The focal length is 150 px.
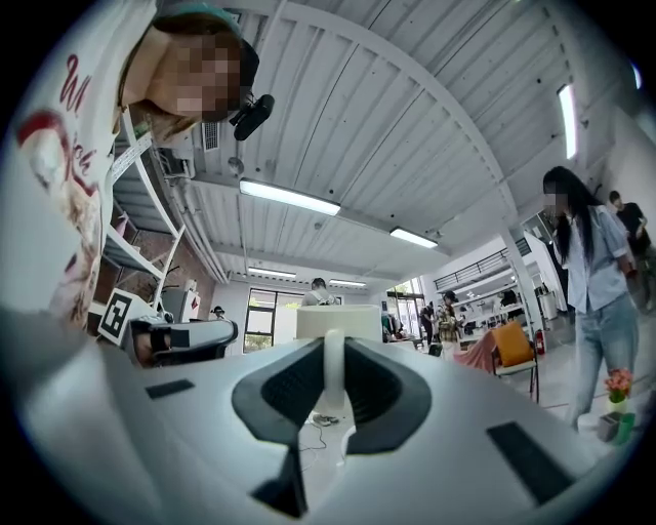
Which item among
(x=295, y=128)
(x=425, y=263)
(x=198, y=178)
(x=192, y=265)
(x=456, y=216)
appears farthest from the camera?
(x=425, y=263)

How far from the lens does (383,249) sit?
362.7 cm

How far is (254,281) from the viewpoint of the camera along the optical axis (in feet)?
16.591

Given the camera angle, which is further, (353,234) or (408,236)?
(353,234)

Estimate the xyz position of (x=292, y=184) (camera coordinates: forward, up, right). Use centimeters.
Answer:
(197.9, 106.8, -56.6)

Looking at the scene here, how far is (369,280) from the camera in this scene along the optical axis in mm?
5388

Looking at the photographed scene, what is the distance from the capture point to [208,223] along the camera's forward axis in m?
2.539

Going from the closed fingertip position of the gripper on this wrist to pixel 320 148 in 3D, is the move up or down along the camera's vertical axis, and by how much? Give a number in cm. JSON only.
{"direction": "up", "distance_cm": 134.8}

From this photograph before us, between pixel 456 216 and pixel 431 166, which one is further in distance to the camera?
pixel 456 216

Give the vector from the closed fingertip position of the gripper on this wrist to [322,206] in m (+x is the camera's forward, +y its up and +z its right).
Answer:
(1.762, 0.734, -0.132)

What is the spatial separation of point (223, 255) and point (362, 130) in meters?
4.203

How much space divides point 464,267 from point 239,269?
34.837 feet

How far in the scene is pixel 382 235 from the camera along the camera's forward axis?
3097 mm

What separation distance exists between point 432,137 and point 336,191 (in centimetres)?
141.7

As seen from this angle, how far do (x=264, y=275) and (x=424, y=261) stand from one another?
5.150 meters

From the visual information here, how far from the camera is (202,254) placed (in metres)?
2.794

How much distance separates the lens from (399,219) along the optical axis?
267.3 cm

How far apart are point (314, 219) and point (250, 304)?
4057mm

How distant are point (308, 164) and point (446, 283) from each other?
32.580 ft

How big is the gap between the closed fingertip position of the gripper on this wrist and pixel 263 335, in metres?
5.761

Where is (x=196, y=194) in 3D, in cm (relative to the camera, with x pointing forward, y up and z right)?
(190.1, 107.9, -221.6)

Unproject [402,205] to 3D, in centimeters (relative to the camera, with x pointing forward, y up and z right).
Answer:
(235.4, 91.6, 113.6)

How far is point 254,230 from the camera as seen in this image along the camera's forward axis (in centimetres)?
284.6

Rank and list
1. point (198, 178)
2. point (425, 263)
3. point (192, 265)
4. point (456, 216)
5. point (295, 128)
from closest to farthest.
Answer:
1. point (295, 128)
2. point (198, 178)
3. point (456, 216)
4. point (192, 265)
5. point (425, 263)

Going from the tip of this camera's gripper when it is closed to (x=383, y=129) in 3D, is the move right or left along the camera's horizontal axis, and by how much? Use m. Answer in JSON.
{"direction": "right", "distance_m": 0.550}

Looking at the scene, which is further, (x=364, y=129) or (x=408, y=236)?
(x=408, y=236)

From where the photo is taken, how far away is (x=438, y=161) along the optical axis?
1593 millimetres
